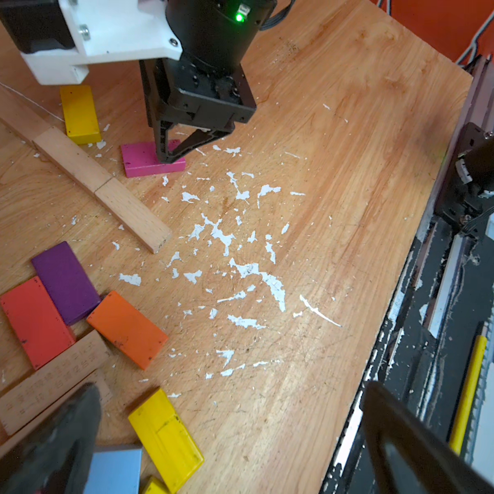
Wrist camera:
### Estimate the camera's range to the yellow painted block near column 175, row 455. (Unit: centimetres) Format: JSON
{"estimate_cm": 20.2}

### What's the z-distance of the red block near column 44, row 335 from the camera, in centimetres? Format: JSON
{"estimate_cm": 21.1}

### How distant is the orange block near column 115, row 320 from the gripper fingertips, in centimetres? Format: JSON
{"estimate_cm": 16.1}

